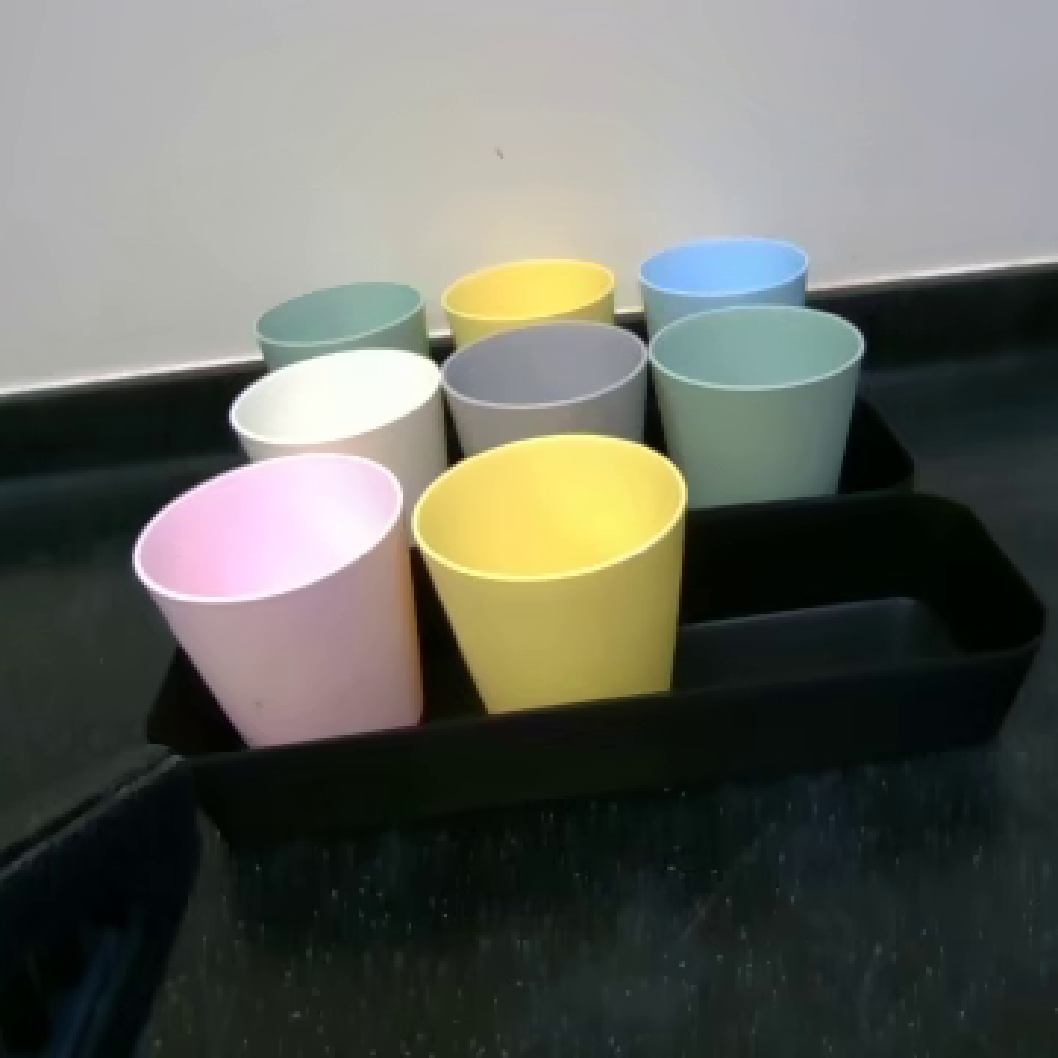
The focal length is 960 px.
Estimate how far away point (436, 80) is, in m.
0.429
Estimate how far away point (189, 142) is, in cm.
42.9
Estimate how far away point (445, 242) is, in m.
0.464
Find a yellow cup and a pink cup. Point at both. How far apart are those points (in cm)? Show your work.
Yellow cup: at (548, 518), depth: about 30.0 cm
Pink cup: at (274, 548), depth: about 29.8 cm
Offset across the image: about 8.6 cm
Depth offset = 30.0 - 29.8 = 0.2 cm
Total distance = sqrt(offset across the image^2 + depth offset^2) = sqrt(8.6^2 + 0.2^2) = 8.6 cm
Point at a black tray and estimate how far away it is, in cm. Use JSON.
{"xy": [862, 606], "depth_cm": 34.4}
